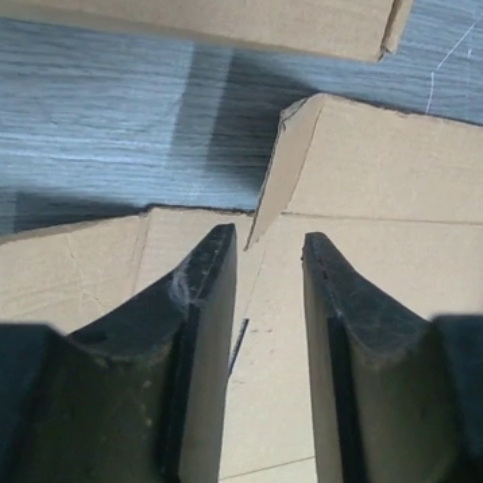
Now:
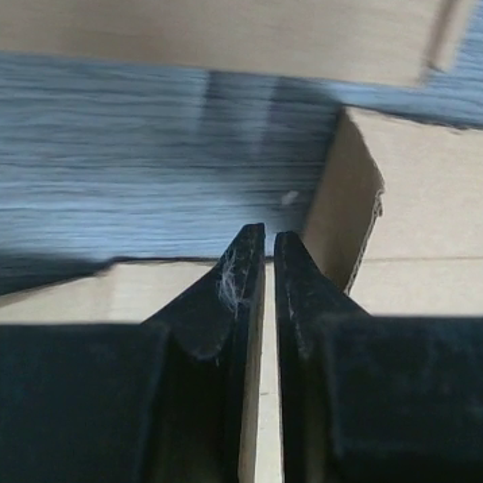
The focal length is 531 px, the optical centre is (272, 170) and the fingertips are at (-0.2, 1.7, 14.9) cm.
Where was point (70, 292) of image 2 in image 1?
[120, 227]
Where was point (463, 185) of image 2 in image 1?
[408, 159]
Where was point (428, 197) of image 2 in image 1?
[382, 167]
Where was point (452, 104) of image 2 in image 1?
[398, 95]
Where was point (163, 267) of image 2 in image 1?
[185, 213]
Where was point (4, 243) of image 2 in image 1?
[75, 187]
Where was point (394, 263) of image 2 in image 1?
[356, 221]
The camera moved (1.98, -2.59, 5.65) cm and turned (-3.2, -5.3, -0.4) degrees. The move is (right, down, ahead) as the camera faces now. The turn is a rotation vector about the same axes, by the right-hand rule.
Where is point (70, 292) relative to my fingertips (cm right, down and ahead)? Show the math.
Same point in image 1: (120, 227)
Lens distortion: small
Corrected for the turn = (120, 227) rotated by (3.2, 5.3, 0.4) degrees = (172, 195)
Disparity in x = 172 - 70 = 102 px
Pixels from centre = 172 - 272 = -100 px
Depth = (focal length * move right - pixels from centre * move ahead) / disparity = (531 * 1.98 - (-100) * 5.65) / 102 = (1051.38 - (-565)) / 102 = 1616.38 / 102 = 15.8 cm
Right of the camera = (x - centre x) * depth / focal length = (70 - 272) * 15.8 / 531 = -6.0 cm
Down from the camera = (y - centre y) * depth / focal length = (292 - 170) * 15.8 / 531 = 3.6 cm
Offset = (right, down, depth) - fingertips = (-6.0, 3.6, 15.8) - (-0.2, 1.7, 14.9) = (-5.8, 1.9, 0.9) cm
Would the fingertips close on that exact spot? no
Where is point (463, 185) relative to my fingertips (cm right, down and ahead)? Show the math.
Same point in image 1: (408, 159)
Lens distortion: small
Corrected for the turn = (408, 159) rotated by (3.2, 5.3, 0.4) degrees = (462, 130)
Disparity in y = 130 - 185 = -55 px
Pixels from centre = 130 - 170 = -40 px
Depth = (focal length * move down - pixels from centre * move ahead) / disparity = (531 * (-2.59) - (-40) * 5.65) / (-55) = (-1375.29 - (-226)) / (-55) = -1149.29 / (-55) = 20.9 cm
Right of the camera = (x - centre x) * depth / focal length = (463 - 272) * 20.9 / 531 = 7.5 cm
Down from the camera = (y - centre y) * depth / focal length = (185 - 170) * 20.9 / 531 = 0.6 cm
Offset = (right, down, depth) - fingertips = (7.5, 0.6, 20.9) - (-0.2, 1.7, 14.9) = (7.7, -1.1, 6.0) cm
Would the fingertips close on that exact spot? no
